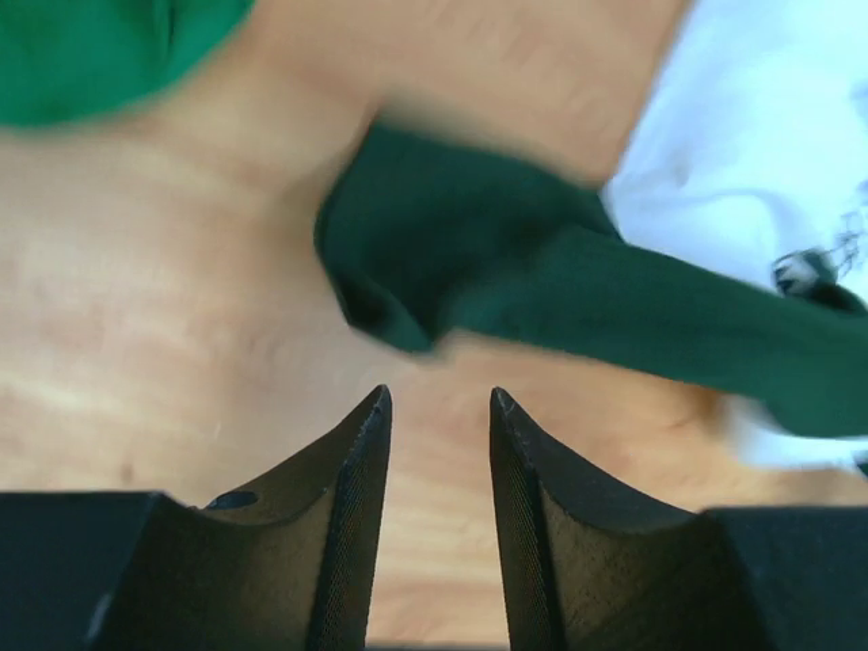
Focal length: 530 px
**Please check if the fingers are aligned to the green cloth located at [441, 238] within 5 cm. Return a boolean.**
False

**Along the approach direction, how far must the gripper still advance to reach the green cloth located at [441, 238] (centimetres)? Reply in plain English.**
The approach-axis offset between the TCP and the green cloth located at [441, 238] is 14.8 cm.

